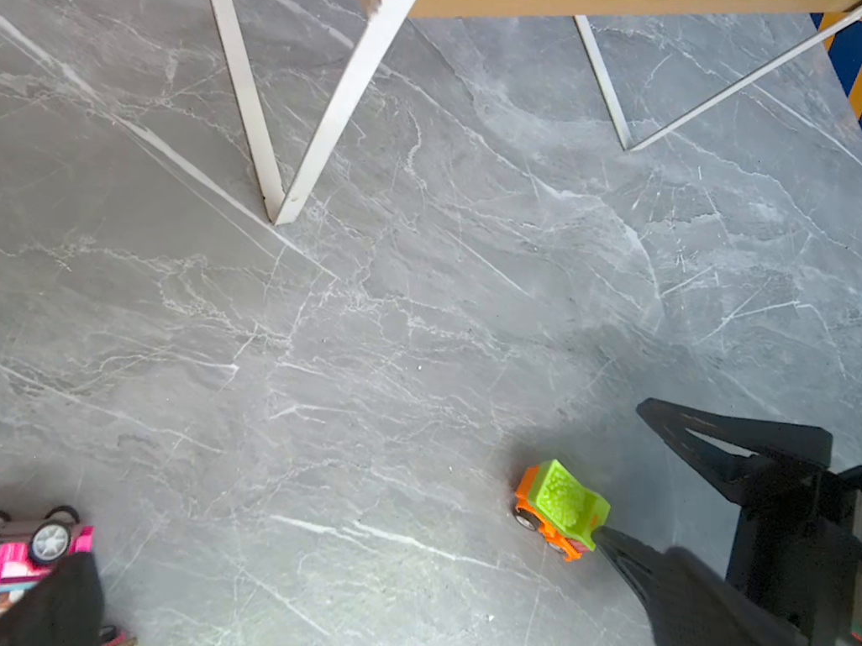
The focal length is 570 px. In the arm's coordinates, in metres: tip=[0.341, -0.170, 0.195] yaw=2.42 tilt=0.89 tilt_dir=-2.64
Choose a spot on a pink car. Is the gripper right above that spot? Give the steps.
Pink car: at (1, 554)
Going straight down, the gripper lands at: (216, 522)
Error right in the picture ≈ -0.076 m
Error up in the picture ≈ -0.006 m
Picture right, in the arm's axes = (cos(yaw), sin(yaw)) = (cos(2.42), sin(2.42)) = (-0.751, 0.661)
Picture up, in the arm's axes = (-sin(yaw), cos(yaw)) = (-0.661, -0.751)
Move = error right × picture right + error up × picture up = -0.076 × (-0.751, 0.661) + (-0.006) × (-0.661, -0.751) = (0.061, -0.046) m
New position = tip + move = (0.341, -0.170) + (0.061, -0.046) = (0.402, -0.216) m
Distance to move = √(0.061² + (-0.046)²) = 0.076 m
Lined up (within 0.02 m)? 0.076 ≥ 0.02, so no
